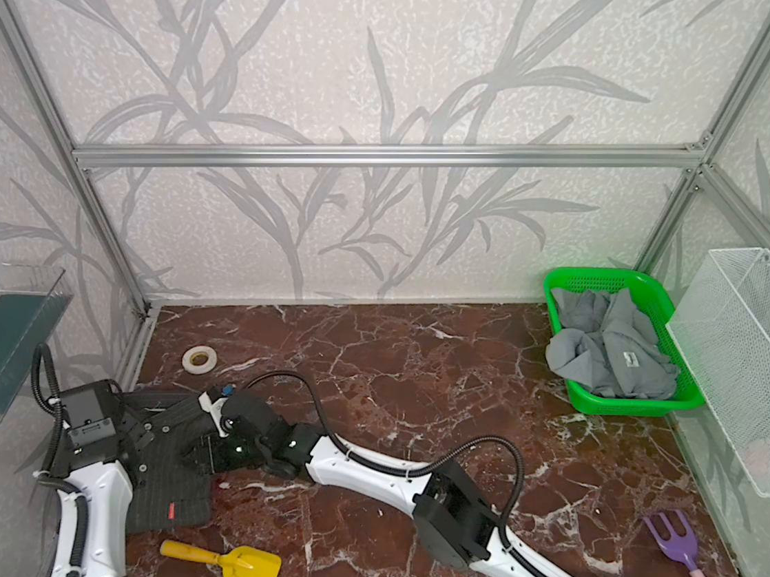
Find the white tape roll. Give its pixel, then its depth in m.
(201, 359), 1.142 m
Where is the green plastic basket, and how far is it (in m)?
(617, 352), 1.048 m
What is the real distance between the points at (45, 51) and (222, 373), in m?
0.652
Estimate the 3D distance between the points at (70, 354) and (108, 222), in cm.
29.5
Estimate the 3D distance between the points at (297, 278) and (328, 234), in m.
0.156
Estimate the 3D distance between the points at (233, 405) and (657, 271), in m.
0.997
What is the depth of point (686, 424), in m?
1.077
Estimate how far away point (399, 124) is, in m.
0.950
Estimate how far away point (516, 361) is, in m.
1.140
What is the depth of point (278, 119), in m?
0.941
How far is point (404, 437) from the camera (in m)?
1.015
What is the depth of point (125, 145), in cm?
96.6
